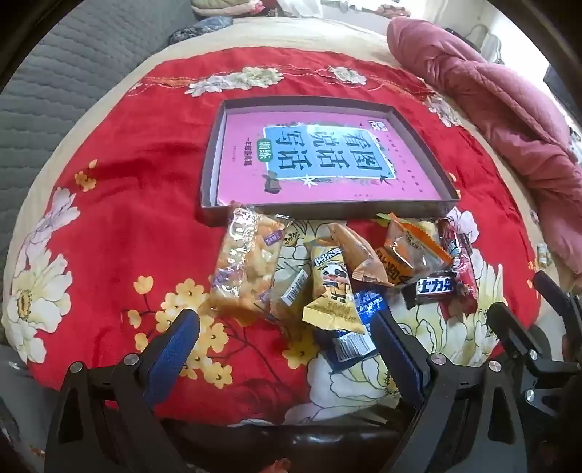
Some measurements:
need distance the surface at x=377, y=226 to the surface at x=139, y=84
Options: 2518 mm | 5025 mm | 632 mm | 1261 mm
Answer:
632 mm
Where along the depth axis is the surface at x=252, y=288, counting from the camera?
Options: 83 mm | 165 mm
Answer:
165 mm
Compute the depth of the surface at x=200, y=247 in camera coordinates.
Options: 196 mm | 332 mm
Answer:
196 mm
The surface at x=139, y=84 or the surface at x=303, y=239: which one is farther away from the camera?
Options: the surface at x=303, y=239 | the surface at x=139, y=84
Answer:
the surface at x=139, y=84
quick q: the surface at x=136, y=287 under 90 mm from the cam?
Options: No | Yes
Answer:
No
